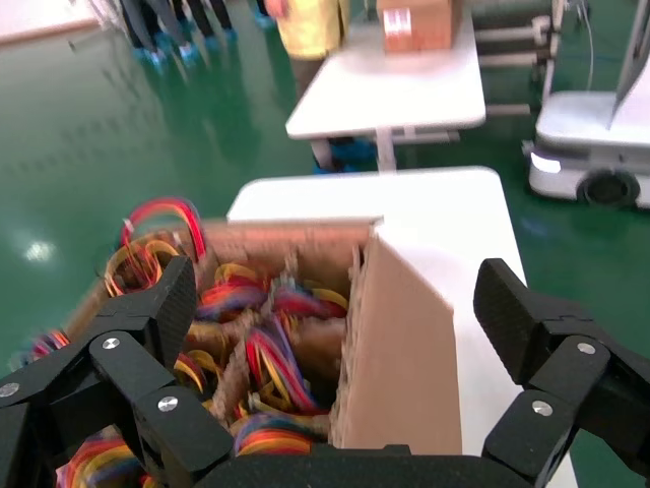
* **the spot at x=369, y=51 depth:** 1.77m
* **the spot at x=531, y=224 depth:** 1.86m
* **the spot at x=533, y=243 depth:** 1.77m
* **the spot at x=24, y=200 depth:** 2.86m
* **the spot at x=80, y=86 depth:** 4.43m
